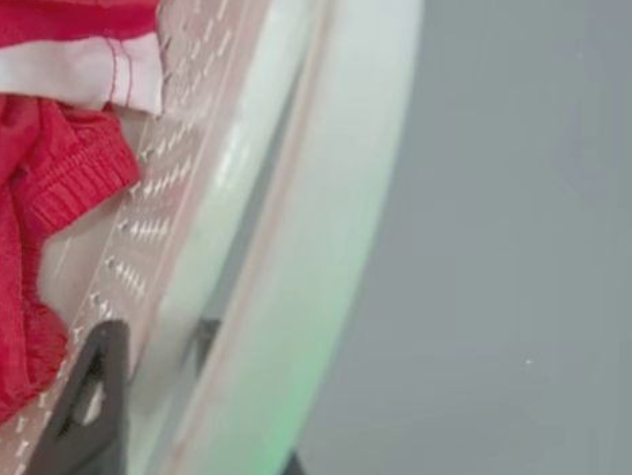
**Looking at this photo, what's the depth of pixel 123,207 in mm?**
199

**How far away from the viewer does pixel 462,68 sit in mm?**
266

**At what distance from the camera does pixel 600,251 appear in mm?**
277

**Checking: how far is pixel 452,74 from my camera right now in mm?**
265

**How far off is pixel 493,370 from whoever took this picture in mm?**
267

**Is pixel 549,418 more distant from the camera than 600 millimetres? True or false?**
False

